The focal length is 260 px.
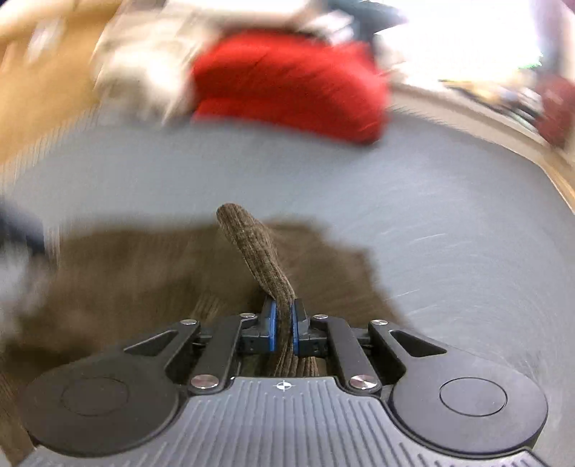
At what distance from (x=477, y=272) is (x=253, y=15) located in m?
0.85

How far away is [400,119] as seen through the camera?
2.935 feet

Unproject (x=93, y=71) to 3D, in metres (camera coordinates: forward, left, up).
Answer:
(0.807, 0.839, 0.745)

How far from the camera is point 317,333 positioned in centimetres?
9.6

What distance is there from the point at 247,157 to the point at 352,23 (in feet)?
1.80

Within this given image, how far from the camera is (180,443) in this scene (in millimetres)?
37

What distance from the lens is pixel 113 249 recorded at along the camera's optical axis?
1.147ft

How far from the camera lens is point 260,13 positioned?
584 mm

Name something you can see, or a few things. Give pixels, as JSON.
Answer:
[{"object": "pants", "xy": [259, 251]}]

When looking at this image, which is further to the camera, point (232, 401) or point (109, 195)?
point (109, 195)

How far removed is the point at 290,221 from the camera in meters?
0.43

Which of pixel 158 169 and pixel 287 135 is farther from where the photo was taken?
pixel 287 135

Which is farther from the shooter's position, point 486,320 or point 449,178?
point 449,178

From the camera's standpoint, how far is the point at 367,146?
2.180 ft

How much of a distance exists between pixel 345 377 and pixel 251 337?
0.134 feet

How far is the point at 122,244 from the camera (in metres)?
0.36

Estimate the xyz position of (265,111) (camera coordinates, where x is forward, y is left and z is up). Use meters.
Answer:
(0.704, 0.050, 0.358)

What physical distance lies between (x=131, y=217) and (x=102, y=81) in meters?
0.88
